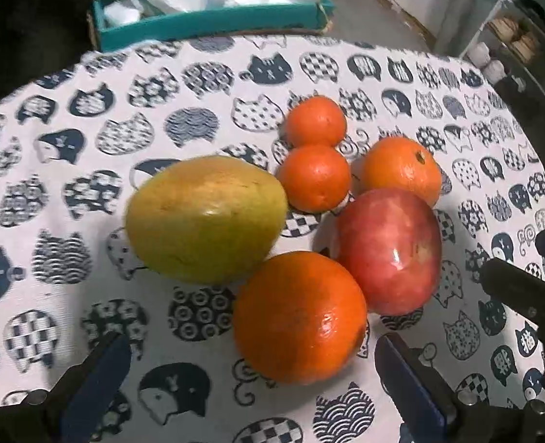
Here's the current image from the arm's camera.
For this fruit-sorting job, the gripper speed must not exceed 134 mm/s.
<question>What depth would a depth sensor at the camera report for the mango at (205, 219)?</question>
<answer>11.8 cm</answer>
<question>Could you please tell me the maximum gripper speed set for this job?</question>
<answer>The maximum gripper speed for this job is 134 mm/s.</answer>
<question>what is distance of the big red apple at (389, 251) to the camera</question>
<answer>13.9 cm</answer>
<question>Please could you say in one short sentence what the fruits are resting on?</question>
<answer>The fruits are resting on a white cloth with a print of patterned cats.</answer>
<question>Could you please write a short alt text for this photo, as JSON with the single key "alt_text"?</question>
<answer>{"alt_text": "Assorted fruit grouped on a white cloth printed with patterned cats, with dark gripper parts at the edges of the view"}</answer>
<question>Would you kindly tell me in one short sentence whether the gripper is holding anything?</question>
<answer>The gripper does not appear to be holding anything.</answer>
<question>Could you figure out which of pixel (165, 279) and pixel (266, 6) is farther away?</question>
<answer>pixel (266, 6)</answer>
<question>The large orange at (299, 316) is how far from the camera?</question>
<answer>12.0 cm</answer>
